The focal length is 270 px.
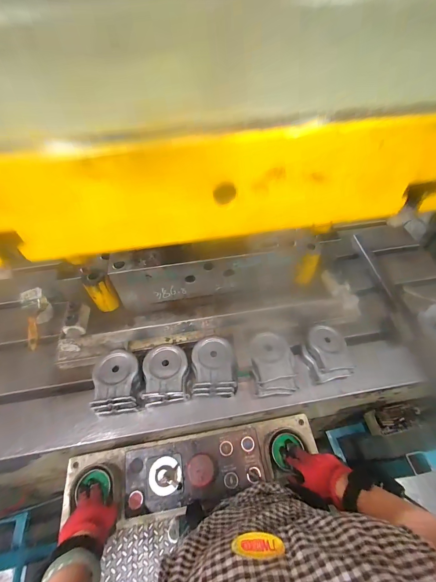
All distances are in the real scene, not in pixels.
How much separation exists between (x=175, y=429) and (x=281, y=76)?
822mm

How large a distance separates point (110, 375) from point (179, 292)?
9.66 inches

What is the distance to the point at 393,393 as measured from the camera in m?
0.711

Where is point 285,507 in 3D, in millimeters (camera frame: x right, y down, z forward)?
(88, 282, 347)

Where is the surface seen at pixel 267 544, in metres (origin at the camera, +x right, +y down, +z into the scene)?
(0.046, 0.235, 0.247)

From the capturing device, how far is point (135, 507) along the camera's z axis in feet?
1.787

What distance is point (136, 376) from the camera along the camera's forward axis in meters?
0.598

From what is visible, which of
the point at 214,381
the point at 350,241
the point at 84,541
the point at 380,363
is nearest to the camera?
the point at 84,541

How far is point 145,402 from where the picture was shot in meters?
0.617

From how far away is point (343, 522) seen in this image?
25.8 centimetres

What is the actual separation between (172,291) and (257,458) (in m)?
0.419

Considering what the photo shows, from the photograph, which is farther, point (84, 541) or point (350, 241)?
point (350, 241)

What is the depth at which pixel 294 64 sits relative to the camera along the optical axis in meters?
0.548

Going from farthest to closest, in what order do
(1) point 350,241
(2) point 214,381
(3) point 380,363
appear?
(1) point 350,241 → (3) point 380,363 → (2) point 214,381

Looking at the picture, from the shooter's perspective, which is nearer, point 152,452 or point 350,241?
point 152,452

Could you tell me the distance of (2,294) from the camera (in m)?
0.999

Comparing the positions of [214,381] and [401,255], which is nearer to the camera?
[214,381]

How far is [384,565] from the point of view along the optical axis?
20.5 cm

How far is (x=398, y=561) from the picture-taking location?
0.687 ft

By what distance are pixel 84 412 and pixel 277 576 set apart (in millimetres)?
530

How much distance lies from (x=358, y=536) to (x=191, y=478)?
16.24 inches

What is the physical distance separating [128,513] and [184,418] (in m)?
0.209

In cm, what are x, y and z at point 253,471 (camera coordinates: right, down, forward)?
(7.7, 38.9, 57.5)
